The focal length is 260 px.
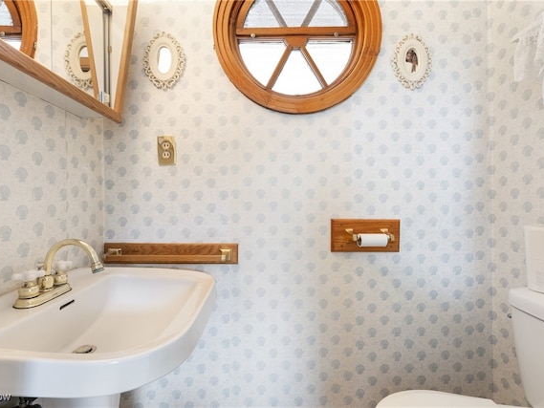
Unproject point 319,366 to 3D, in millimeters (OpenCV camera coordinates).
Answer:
(212, 729, 1189)

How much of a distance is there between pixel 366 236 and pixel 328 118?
54 centimetres

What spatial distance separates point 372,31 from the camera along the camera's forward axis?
116 cm

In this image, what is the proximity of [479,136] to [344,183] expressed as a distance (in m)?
0.64

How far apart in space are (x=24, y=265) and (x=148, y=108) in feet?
2.44

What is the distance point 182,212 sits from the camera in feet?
3.80

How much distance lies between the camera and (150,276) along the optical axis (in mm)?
995

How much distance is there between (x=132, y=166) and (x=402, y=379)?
1545 mm

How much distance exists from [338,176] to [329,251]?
1.11 ft

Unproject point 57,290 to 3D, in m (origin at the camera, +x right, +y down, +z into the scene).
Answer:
(-0.62, 0.25, 0.74)

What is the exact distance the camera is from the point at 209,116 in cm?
115

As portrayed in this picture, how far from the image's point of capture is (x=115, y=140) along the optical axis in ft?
3.76

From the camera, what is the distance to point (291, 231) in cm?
118

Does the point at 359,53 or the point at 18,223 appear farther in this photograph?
the point at 359,53

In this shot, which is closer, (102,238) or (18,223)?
(18,223)

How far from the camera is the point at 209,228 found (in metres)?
1.16

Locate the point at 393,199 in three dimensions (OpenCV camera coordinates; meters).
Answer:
(0.54, -0.02, 1.19)

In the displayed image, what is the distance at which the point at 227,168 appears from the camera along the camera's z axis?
1161mm

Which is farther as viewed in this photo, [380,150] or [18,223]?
[380,150]

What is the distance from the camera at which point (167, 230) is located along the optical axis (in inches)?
45.6

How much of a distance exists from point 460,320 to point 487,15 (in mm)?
1368
